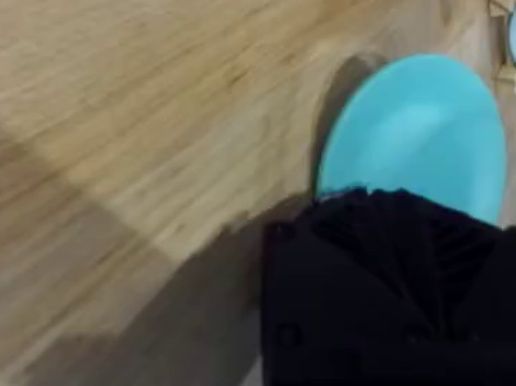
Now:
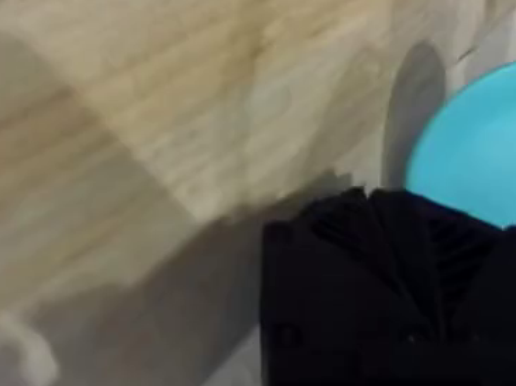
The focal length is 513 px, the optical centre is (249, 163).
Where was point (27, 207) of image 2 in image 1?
[8, 261]
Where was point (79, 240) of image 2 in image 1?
[65, 291]
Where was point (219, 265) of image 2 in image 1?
[212, 304]
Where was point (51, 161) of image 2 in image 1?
[31, 209]
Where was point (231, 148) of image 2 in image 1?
[216, 181]
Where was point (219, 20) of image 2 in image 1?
[194, 51]
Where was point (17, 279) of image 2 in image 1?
[1, 341]
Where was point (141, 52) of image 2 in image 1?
[118, 89]
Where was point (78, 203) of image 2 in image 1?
[62, 252]
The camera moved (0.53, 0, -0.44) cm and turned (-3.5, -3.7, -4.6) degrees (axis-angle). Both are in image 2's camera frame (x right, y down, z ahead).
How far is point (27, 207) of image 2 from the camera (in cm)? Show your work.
Match in image 1: (8, 261)
Lens distortion: small
Corrected for the turn = (8, 261) rotated by (3.5, 3.7, 4.6) degrees = (44, 209)
Shift in x = 44 − 27 = 17 px
Pixels from centre = 44 − 249 = -205 px
Depth = (focal length × move right − pixels from centre × move ahead) / shift = (513 × 0.53 − (-205) × (-0.44)) / 17 = (271.89 − 90.2) / 17 = 181.69 / 17 = 10.7 cm
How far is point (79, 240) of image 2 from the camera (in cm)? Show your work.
Match in image 1: (65, 291)
Lens distortion: small
Corrected for the turn = (65, 291) rotated by (3.5, 3.7, 4.6) degrees = (96, 243)
Shift in x = 96 − 79 = 17 px
Pixels from centre = 96 − 249 = -153 px
Depth = (focal length × move right − pixels from centre × move ahead) / shift = (513 × 0.53 − (-153) × (-0.44)) / 17 = (271.89 − 67.32) / 17 = 204.57 / 17 = 12.0 cm
